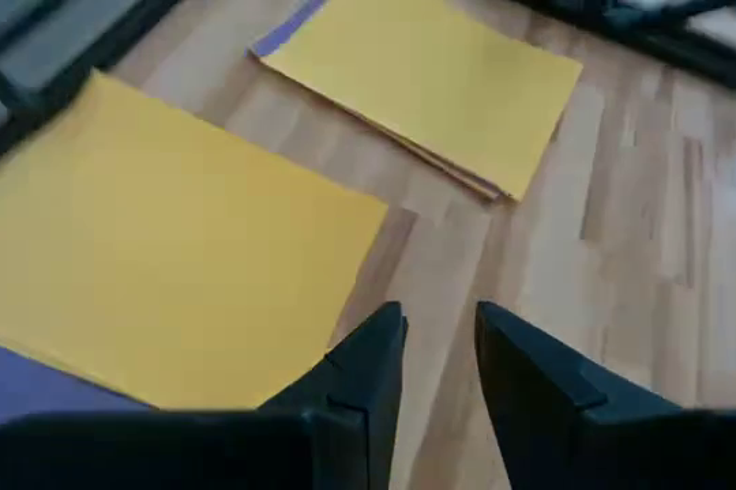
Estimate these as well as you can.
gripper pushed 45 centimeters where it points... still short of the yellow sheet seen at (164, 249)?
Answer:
no
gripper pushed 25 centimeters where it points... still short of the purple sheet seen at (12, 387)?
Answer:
no
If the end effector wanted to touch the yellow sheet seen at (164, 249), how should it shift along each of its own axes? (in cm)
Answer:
20.5 centimeters left, 6.7 centimeters down, 23.9 centimeters forward
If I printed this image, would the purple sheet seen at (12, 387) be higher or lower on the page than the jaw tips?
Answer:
lower
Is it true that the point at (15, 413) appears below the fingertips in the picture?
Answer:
yes
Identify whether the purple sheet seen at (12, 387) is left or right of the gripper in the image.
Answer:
left
